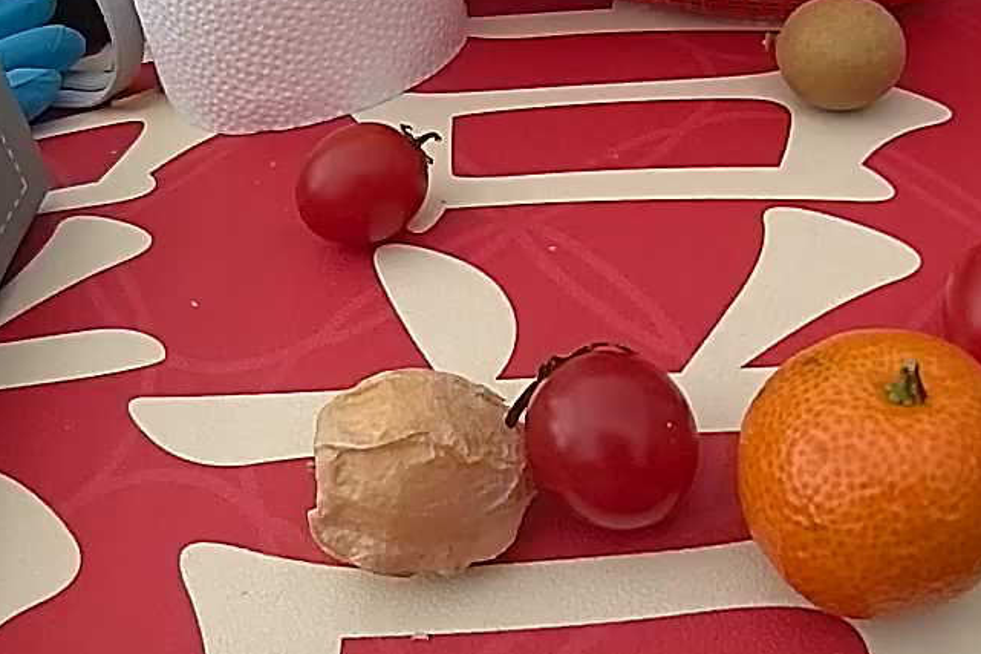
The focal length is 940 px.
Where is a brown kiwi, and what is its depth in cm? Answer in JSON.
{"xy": [839, 52], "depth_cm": 17.1}
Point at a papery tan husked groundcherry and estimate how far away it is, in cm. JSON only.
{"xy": [418, 474], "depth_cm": 11.1}
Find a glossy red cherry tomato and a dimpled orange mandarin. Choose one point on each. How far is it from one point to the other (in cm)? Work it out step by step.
Glossy red cherry tomato: at (609, 437), depth ≈ 11.6 cm
Dimpled orange mandarin: at (883, 474), depth ≈ 10.2 cm
Difference across the image ≈ 3.1 cm
Depth difference = 11.6 - 10.2 = 1.4 cm
Distance = √(difference across the image² + depth difference²) = √(3.1² + 1.4²) = 3.4 cm
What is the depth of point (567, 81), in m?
0.194
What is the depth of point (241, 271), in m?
0.161
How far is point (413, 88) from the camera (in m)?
0.194
